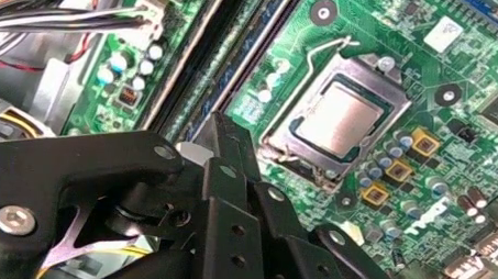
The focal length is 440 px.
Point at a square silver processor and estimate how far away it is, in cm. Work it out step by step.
Pixel: (342, 118)
Opposite edges: (322, 149), (356, 94)
Apparent size = sqrt((356 - 322)^2 + (149 - 94)^2) = 65 px
Actual size ≈ 3.2 cm
Distance from the camera = focal length * actual size / apparent size = 440 * 3.2 / 65 = 21.7 cm
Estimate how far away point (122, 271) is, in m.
0.081
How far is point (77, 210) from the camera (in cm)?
10.1
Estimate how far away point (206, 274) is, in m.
0.078
